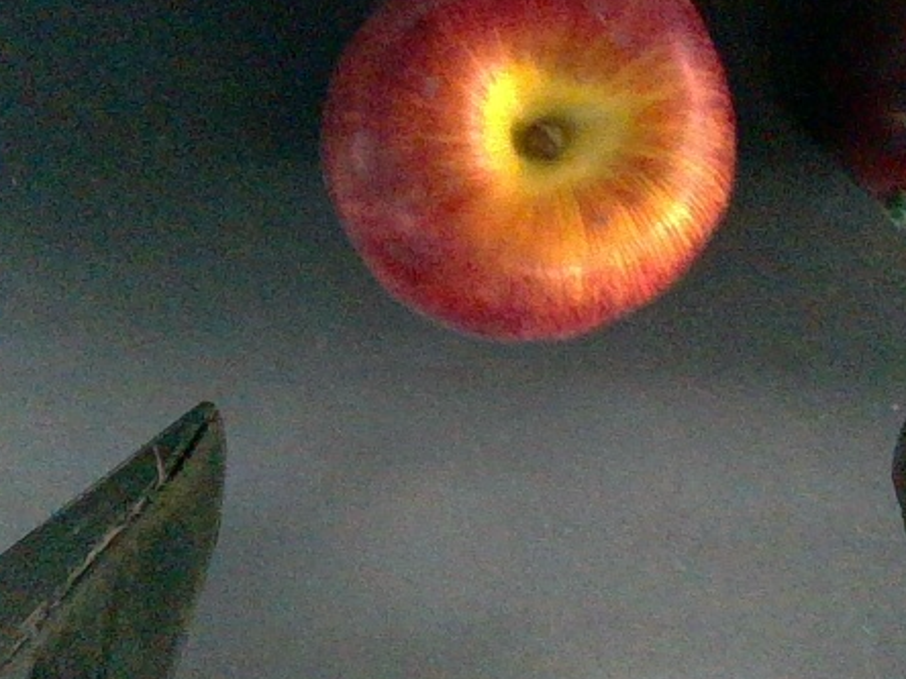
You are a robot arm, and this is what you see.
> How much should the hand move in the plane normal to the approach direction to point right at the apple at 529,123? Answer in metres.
left 0.002 m and up 0.021 m
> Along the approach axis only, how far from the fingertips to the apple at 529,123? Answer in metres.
0.052 m
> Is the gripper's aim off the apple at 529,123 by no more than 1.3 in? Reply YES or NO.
YES
